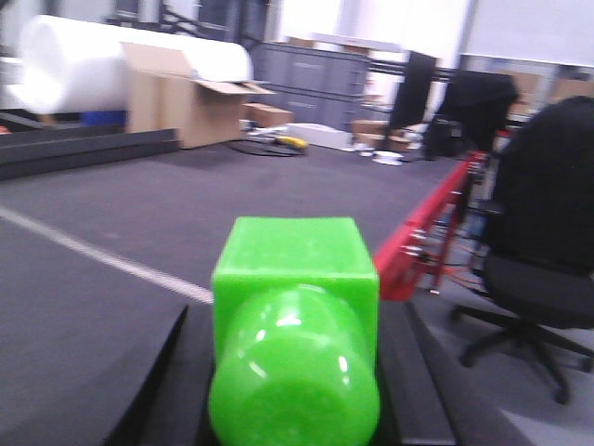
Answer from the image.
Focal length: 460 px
Between point (554, 274) and point (81, 74), which is further from where the shot was taken?
(A) point (554, 274) (B) point (81, 74)
A
Now find how far point (317, 88) is from point (81, 74).
(A) 1.3 m (B) 2.7 m
A
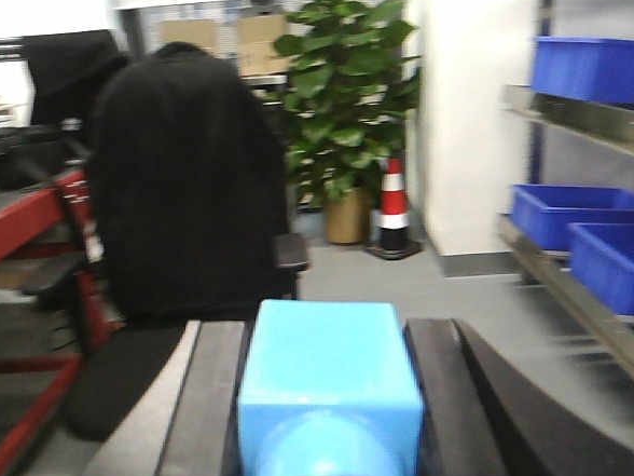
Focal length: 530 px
Between point (500, 281) and point (619, 205), which is further from where the shot was taken?
(A) point (500, 281) (B) point (619, 205)
A
Now find how far point (619, 205) is from point (84, 342).
(A) 1.9 m (B) 3.8 m
A
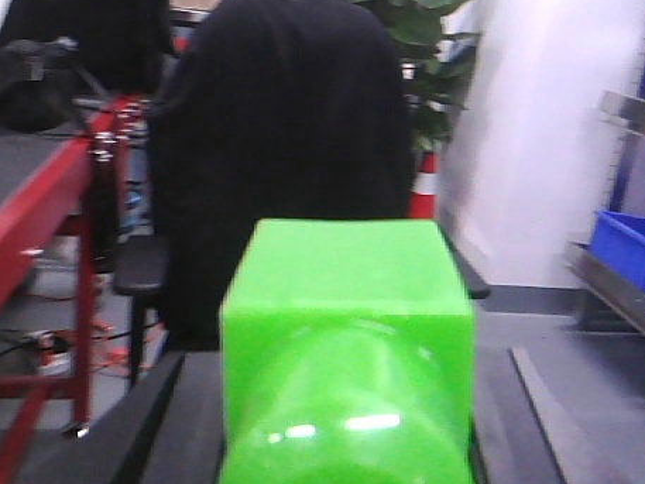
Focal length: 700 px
Between point (445, 414) and point (319, 157), which is further from where the shot was taken?
(A) point (319, 157) (B) point (445, 414)
A
Now find how far point (264, 20) is from point (260, 289).
(A) 1.4 m (B) 0.8 m
A
